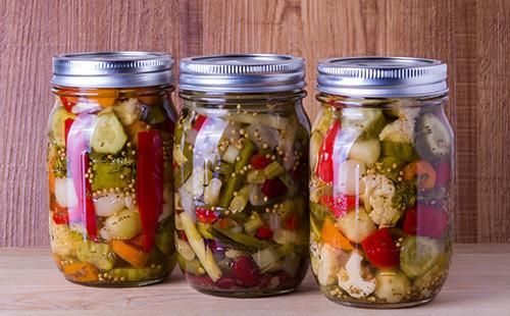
Query: Could you tell me whether the mason jar at 381,181 would fit into a gap 3.1 cm wide? (yes/no)
Result: no
Query: Could you tell me whether the jar with green beans at 241,174 would fit into a gap 5 cm wide? (yes/no)
Result: no
Query: Determine the physical width of the red bell pepper slice at 150,183. Answer in cm. Just the number.
Result: 1.5
Query: Work out how far the jar with green beans at 241,174 is from the camera's viewpoint. Answer in cm. Just the number.
Result: 94.3
